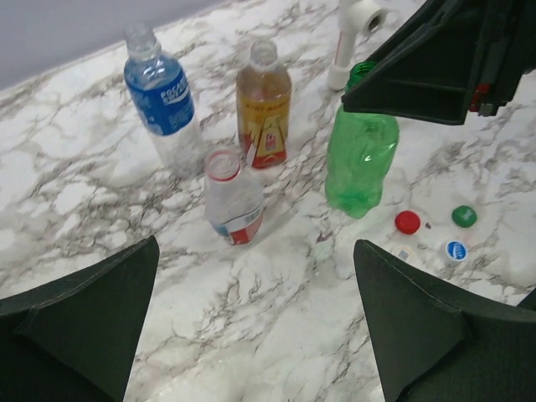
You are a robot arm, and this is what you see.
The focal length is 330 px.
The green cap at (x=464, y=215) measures 1.2 inches across.
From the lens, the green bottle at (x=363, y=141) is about 10.5 inches away.
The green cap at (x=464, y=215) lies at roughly 17.6 inches from the camera.
